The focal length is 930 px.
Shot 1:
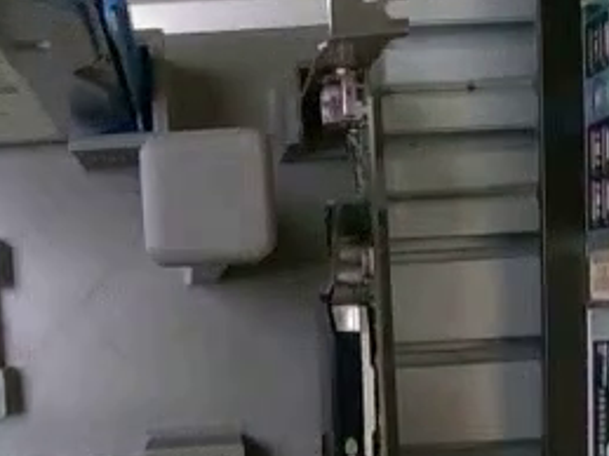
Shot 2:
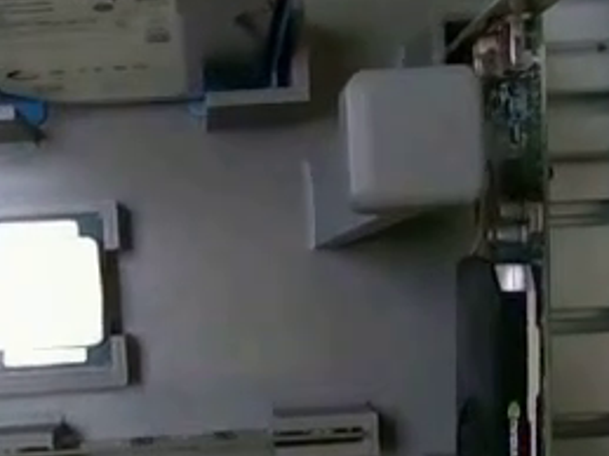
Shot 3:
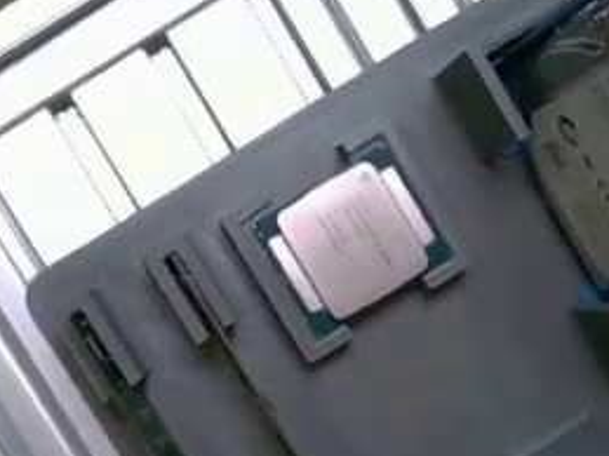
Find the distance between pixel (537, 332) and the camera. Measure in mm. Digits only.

333

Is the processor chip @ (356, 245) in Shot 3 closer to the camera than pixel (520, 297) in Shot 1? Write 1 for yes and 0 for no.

1

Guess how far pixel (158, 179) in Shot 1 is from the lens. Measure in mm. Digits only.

205

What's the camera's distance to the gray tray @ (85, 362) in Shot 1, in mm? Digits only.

334

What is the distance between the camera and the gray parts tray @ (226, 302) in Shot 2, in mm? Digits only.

332

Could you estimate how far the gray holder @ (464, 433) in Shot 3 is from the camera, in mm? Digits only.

327

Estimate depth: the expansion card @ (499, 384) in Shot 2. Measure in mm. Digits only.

267

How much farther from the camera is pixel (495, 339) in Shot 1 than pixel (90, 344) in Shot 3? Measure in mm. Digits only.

70

